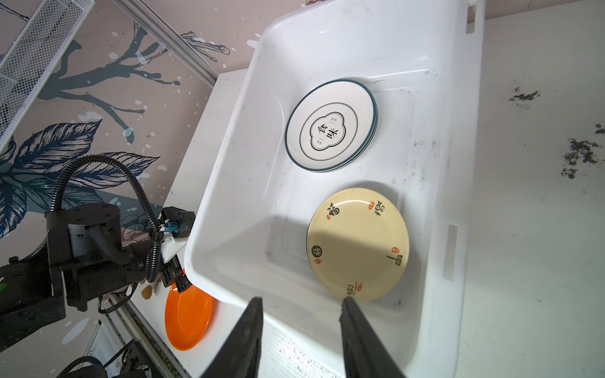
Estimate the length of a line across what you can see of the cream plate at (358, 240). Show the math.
Real size ≈ 15.1 cm
Edges: (307, 235), (408, 253)
Size in pixels = √((408 - 307)² + (253 - 235)²) = 103 px
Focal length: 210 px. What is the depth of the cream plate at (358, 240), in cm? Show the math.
Depth = focal length × real size / size in pixels = 210 × 15.1 / 103 = 30.8 cm
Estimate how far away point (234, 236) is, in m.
0.356
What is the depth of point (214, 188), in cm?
32.3
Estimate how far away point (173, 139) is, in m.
0.716
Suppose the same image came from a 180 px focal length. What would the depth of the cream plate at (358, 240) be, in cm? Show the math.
Depth = focal length × real size / size in pixels = 180 × 15.1 / 103 = 26.4 cm
